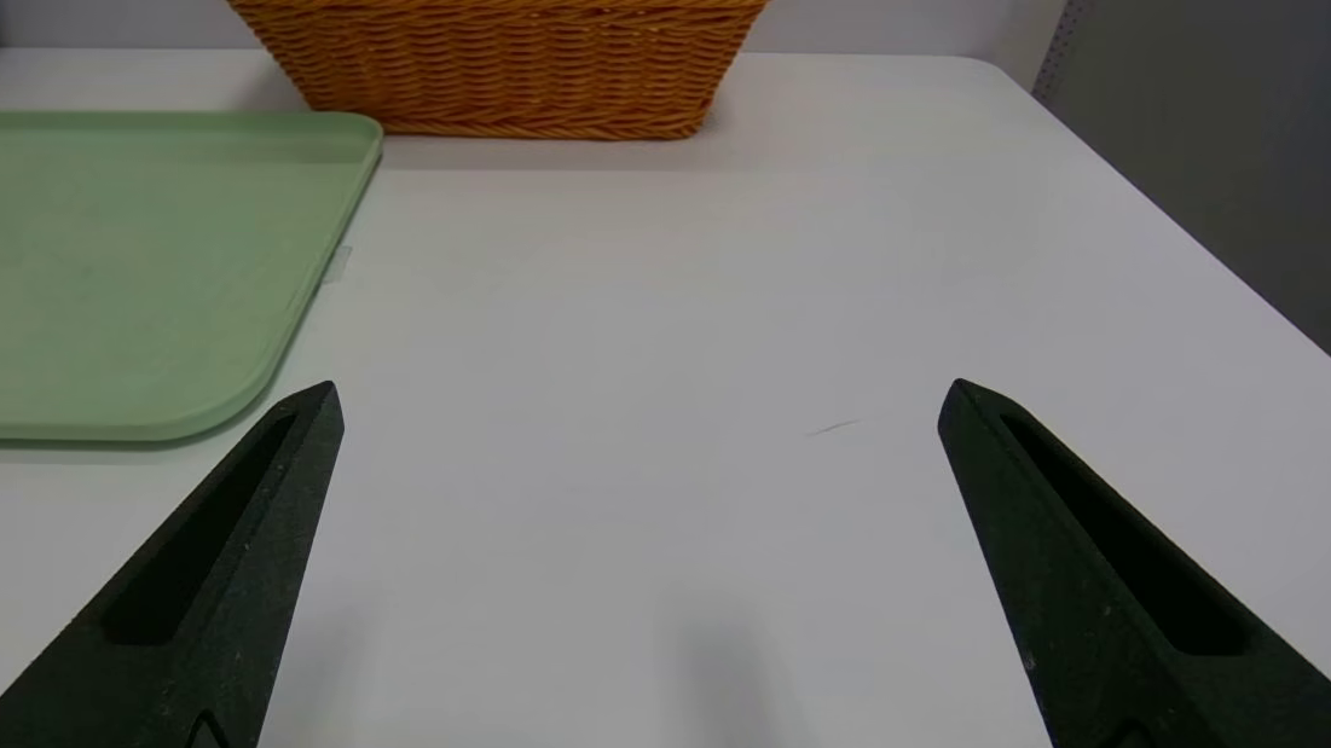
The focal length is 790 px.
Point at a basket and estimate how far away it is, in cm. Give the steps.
Pixel: (459, 68)
Opposite edges: (284, 70), (724, 70)
Apparent span = 724 - 284 = 440 px
True span ≈ 23.8 cm
Distance from the camera = focal length * true span / apparent span = 790 * 23.8 / 440 = 42.7 cm
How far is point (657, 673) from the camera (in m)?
0.201
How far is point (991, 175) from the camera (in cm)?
42.1
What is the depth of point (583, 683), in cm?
20.0
